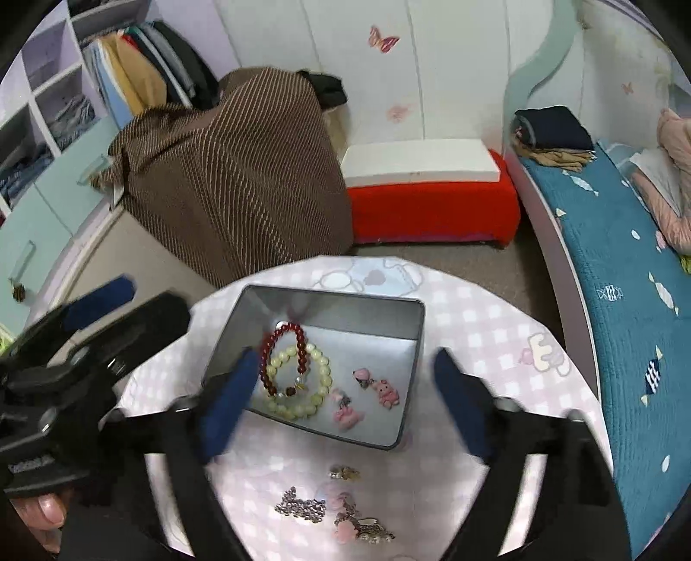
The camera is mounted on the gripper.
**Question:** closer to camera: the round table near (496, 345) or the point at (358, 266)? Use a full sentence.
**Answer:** Of the round table near (496, 345) and the point at (358, 266), the shallower in depth is the round table near (496, 345).

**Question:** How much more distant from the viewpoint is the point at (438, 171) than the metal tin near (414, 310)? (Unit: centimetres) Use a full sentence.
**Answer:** From the viewpoint, the point at (438, 171) is farther than the metal tin near (414, 310) by approximately 70.4 cm.

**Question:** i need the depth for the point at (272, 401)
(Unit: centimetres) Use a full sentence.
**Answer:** Seen from the camera, the point at (272, 401) lies at a depth of 20.8 cm.

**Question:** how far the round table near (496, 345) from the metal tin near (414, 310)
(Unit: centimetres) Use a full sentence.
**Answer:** The straight-line distance between the round table near (496, 345) and the metal tin near (414, 310) is 9.1 cm.

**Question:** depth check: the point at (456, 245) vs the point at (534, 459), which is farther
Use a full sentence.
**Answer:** Seen from the camera, of the point at (456, 245) and the point at (534, 459) the further one is the point at (456, 245).

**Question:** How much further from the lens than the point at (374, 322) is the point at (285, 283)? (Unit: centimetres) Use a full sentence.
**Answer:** Seen from the camera, the point at (285, 283) lies further off than the point at (374, 322) by about 9.1 cm.

